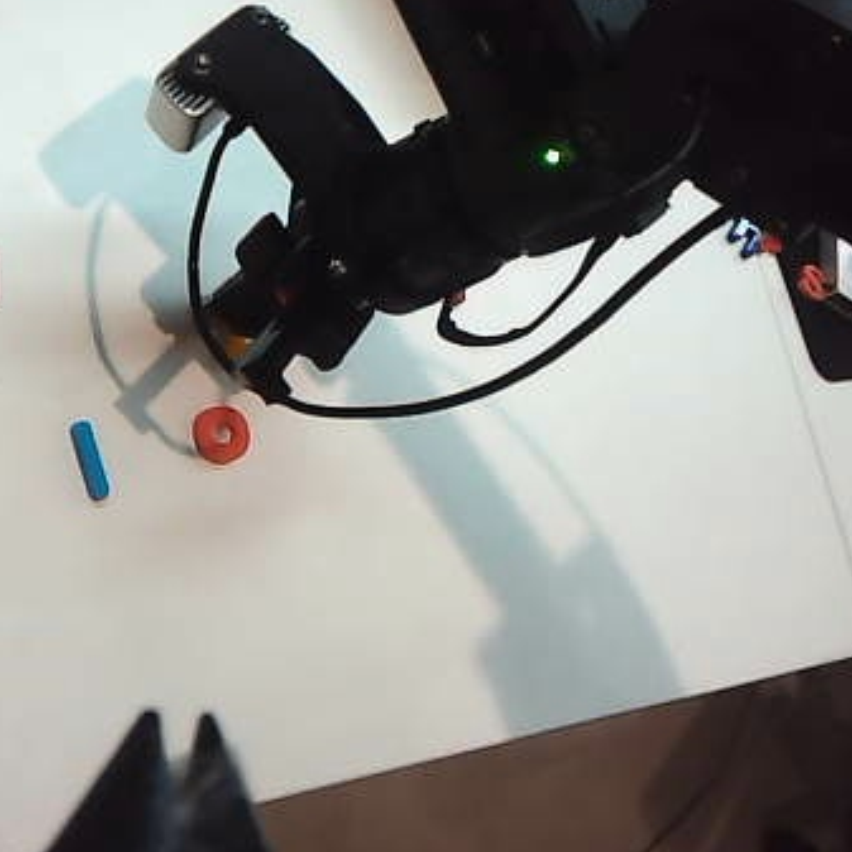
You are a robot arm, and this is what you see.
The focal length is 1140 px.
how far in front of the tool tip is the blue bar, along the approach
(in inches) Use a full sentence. The gripper's remaining advance to be level with the blue bar is 12.0 in.
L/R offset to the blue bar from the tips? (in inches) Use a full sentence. Laterally, the blue bar lies away from the gripper tips by 3.0 in to the left.
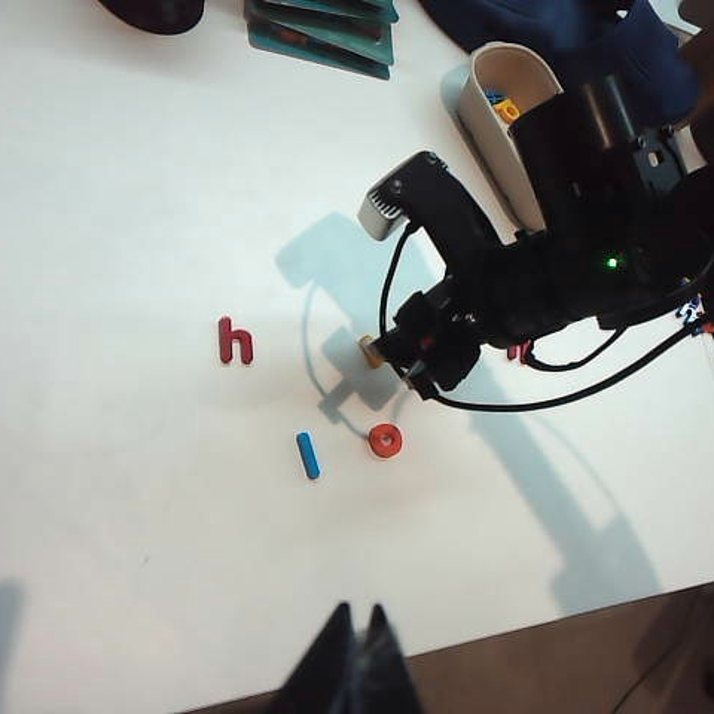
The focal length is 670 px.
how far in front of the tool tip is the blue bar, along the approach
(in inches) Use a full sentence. The gripper's remaining advance to be level with the blue bar is 12.0 in.
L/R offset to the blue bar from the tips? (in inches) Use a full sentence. Laterally, the blue bar lies away from the gripper tips by 2.9 in to the left.
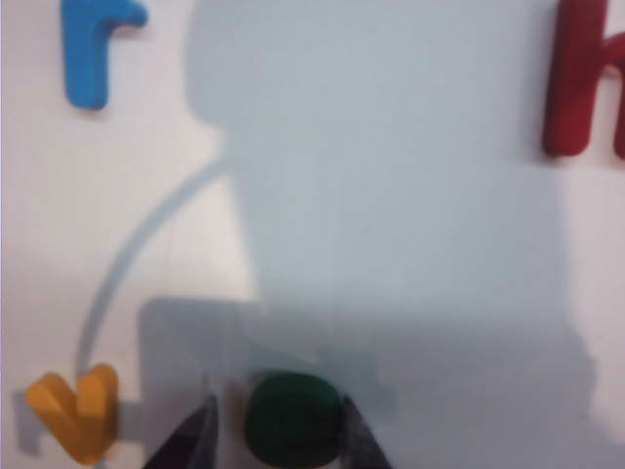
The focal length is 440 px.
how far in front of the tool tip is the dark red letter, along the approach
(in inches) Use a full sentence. The gripper's remaining advance to be level with the dark red letter is 1.1 in.
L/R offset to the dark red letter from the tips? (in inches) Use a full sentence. Laterally, the dark red letter lies away from the gripper tips by 2.3 in to the right.
